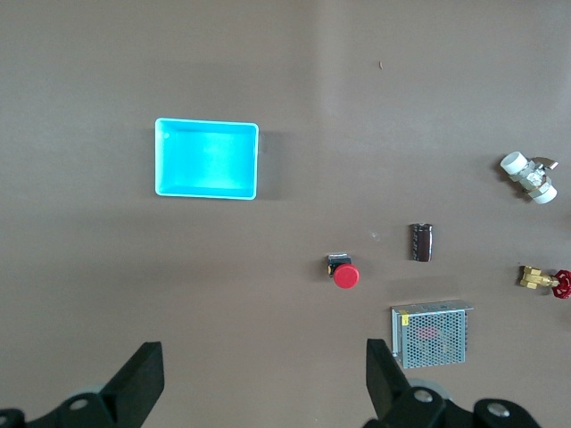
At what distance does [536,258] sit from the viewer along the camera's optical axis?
60.8cm

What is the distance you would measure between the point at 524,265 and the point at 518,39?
37.9 centimetres

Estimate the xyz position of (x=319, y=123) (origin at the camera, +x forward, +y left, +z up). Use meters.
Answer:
(0.558, -0.051, 0.153)

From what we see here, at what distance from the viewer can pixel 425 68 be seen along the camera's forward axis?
552mm

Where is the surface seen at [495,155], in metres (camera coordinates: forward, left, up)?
(0.578, -0.349, 0.105)

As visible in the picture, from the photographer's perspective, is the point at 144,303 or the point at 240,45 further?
the point at 144,303

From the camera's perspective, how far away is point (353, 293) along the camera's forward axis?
0.604m

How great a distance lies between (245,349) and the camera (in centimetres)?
61.0

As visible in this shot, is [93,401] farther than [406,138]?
No

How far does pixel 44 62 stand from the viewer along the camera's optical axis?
1.726ft

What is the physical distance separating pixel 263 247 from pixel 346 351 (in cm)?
24.3

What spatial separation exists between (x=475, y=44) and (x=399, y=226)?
1.041ft

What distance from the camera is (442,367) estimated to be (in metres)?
0.632

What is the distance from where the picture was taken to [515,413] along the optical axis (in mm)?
94

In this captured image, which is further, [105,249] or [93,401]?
[105,249]

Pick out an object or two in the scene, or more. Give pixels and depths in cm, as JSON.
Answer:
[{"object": "cyan box", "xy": [206, 158], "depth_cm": 55.8}]

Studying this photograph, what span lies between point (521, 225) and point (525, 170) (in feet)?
0.335

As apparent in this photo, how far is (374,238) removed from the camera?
59.0cm
